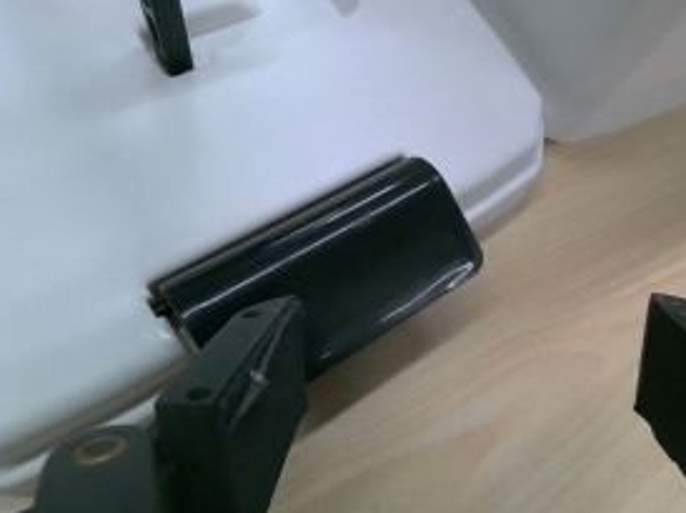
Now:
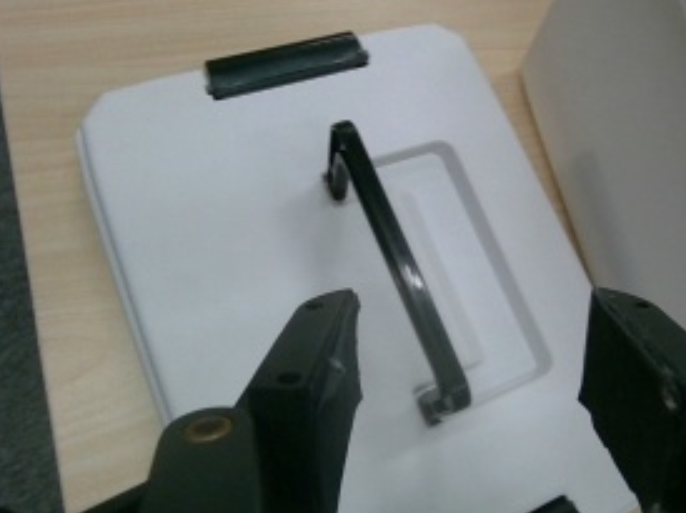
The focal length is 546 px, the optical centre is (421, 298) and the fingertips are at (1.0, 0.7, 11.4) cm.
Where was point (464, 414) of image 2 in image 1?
[230, 50]
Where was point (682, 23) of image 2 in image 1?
out of view
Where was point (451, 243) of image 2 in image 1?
out of view
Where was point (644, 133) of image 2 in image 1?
out of view
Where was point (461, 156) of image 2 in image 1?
out of view
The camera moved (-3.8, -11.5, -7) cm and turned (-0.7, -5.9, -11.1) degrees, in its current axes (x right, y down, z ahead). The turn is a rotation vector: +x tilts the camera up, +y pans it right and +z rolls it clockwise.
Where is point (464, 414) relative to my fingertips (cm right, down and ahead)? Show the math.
In image 1: (230, 50)
Lens distortion: small
With the camera's turn undone = (230, 50) rotated by (0.7, 5.9, 11.1) degrees = (340, 22)
Shift in y = 22 - 414 = -392 px
Pixels from centre = 22 - 298 = -276 px
Depth = (focal length * move down - pixels from centre * move ahead) / shift = (546 * (-11.5) - (-276) * (-7)) / (-392) = (-6279 - 1932) / (-392) = -8211 / (-392) = 20.9 cm
Right of the camera = (x - centre x) * depth / focal length = (464 - 421) * 20.9 / 546 = 1.6 cm
Down from the camera = (y - centre y) * depth / focal length = (414 - 298) * 20.9 / 546 = 4.4 cm
Offset = (right, down, depth) - fingertips = (1.6, 4.4, 20.9) - (1.0, 0.7, 11.4) = (0.6, 3.7, 9.5) cm
Between the fingers? no
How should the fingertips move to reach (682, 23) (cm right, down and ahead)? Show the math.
In image 1: out of view, so can't triangulate
Depth by eye: about 17.5 cm
Right of the camera: about 8.5 cm
Down from the camera: about -8.9 cm
Offset = (right, down, depth) - fingertips = (8.5, -8.9, 17.5) - (1.0, 0.7, 11.4) = (7.5, -9.6, 6.1) cm
Between the fingers? no
